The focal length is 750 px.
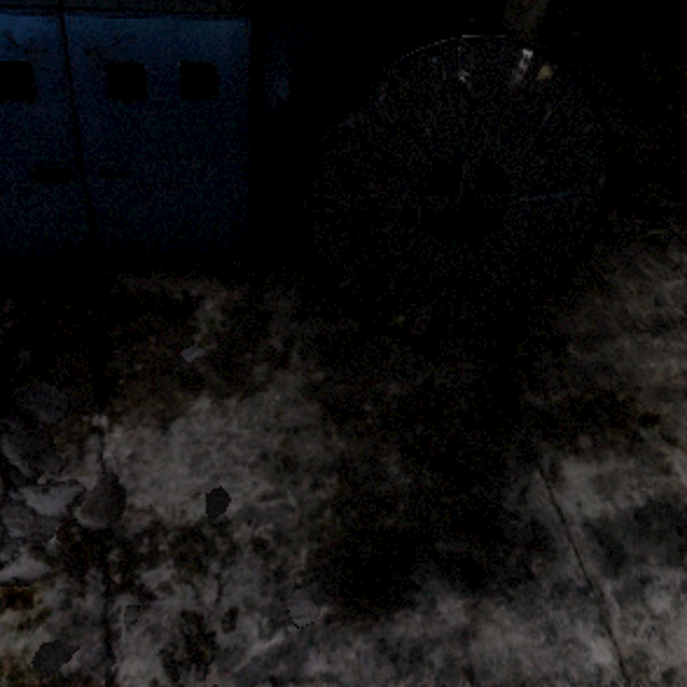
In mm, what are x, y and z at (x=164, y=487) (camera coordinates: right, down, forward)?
(-1032, 836, 4704)

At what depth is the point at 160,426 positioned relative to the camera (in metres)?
4.93

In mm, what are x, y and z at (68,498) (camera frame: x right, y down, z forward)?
(-1542, 871, 4605)

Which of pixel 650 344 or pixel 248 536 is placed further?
pixel 650 344

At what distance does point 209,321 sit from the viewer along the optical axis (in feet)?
17.8

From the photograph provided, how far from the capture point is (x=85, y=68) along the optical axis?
4.46 metres

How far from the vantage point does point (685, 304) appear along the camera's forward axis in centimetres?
608

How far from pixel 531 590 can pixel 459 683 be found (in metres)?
0.71

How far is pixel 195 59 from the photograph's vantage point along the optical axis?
4.56 m

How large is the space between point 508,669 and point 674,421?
2.24m

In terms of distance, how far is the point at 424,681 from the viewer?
422cm

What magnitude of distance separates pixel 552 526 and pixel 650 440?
1.09m

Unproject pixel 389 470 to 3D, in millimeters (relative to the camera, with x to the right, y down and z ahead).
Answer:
(323, 807, 4913)

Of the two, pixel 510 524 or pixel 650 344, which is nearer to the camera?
pixel 510 524

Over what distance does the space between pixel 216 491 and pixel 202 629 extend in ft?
2.53

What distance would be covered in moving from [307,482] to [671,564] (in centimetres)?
240

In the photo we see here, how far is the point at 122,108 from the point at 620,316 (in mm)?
4015

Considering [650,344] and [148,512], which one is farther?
[650,344]

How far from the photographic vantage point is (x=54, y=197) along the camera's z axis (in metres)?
4.92

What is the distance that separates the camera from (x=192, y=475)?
187 inches

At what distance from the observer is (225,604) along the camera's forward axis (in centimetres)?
436
